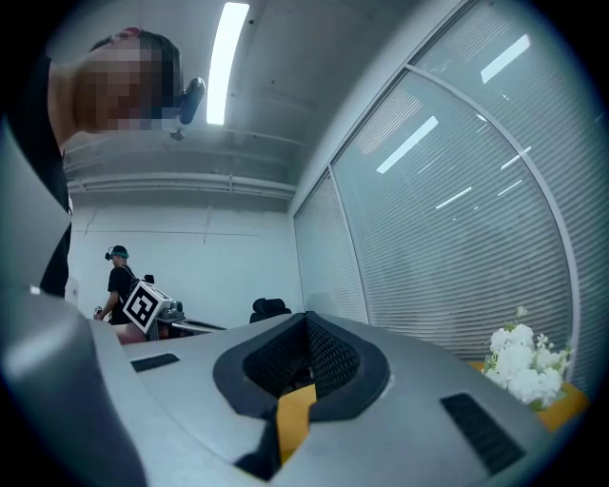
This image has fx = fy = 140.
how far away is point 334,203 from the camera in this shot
52.6in or so.
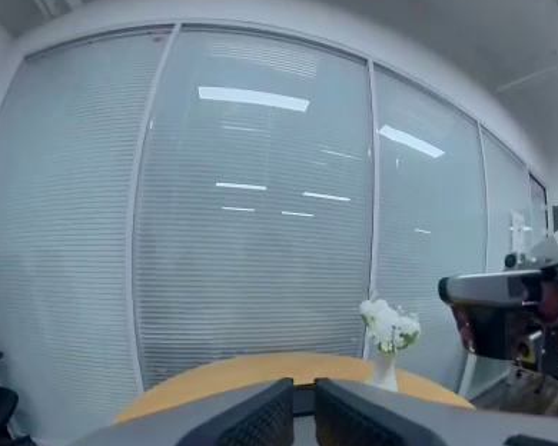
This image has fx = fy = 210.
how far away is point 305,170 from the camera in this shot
40.0in or so.
